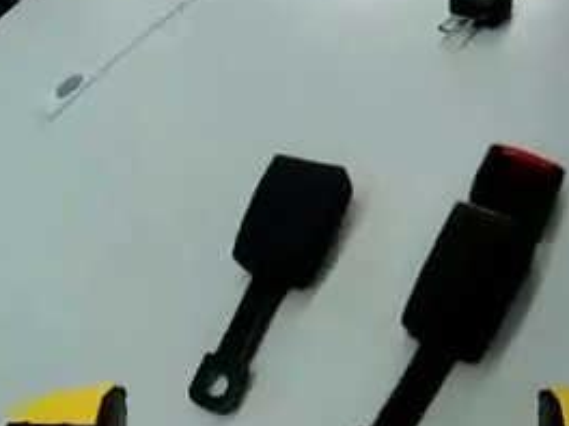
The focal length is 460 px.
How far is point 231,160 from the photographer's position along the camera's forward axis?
0.332m

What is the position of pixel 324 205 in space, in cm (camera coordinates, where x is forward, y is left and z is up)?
(25.3, -2.2, 0.4)

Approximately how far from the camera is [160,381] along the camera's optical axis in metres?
0.247

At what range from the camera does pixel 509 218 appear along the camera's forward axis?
0.696 feet

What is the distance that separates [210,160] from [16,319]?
19.9cm

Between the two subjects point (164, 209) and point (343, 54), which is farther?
point (343, 54)

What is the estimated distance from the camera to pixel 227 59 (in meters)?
0.411

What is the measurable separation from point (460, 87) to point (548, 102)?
0.226 ft

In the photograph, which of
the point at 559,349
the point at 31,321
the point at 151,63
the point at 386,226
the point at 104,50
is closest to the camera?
the point at 559,349

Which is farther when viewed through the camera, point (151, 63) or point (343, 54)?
point (151, 63)

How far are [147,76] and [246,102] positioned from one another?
0.137 meters

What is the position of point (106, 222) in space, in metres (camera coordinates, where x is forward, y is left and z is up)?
(0.330, 0.136, -0.009)

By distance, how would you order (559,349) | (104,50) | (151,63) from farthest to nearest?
(104,50)
(151,63)
(559,349)

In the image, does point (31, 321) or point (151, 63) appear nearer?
point (31, 321)

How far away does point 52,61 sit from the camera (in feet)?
1.762

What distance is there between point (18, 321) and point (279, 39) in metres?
0.337

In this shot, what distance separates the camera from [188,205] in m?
0.318

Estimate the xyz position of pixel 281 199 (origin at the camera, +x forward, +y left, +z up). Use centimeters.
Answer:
(26.2, 0.2, 0.8)

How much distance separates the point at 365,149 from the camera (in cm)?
30.4

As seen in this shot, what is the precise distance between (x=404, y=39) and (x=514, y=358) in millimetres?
277

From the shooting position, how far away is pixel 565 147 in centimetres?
26.0

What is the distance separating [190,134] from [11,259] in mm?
191

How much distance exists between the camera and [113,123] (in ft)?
1.324
